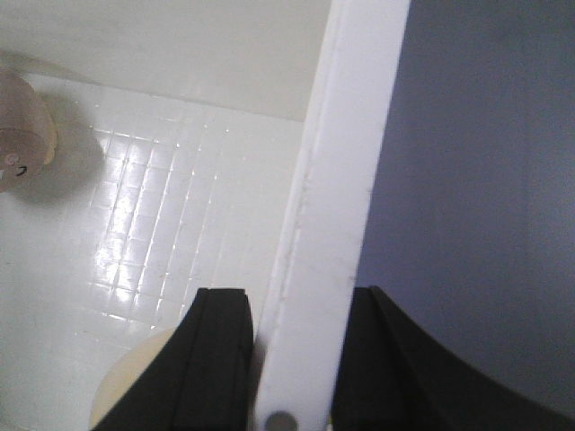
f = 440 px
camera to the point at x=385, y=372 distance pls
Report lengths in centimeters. The point at x=385, y=372 sits about 8.4 cm away.
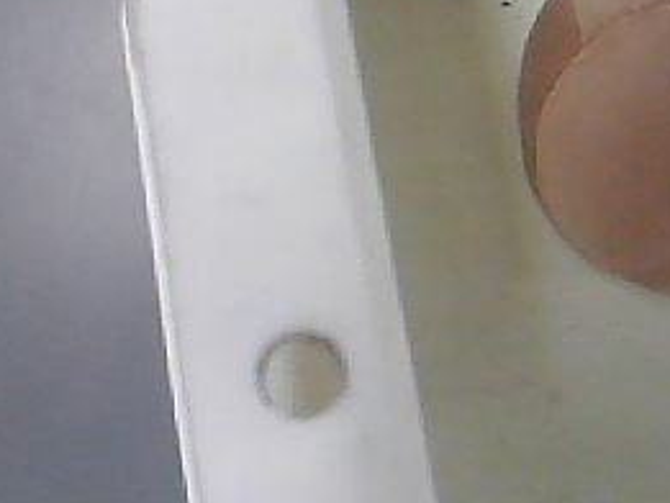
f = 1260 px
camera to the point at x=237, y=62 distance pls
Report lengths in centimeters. The point at x=237, y=62 sits about 9.8 cm away.
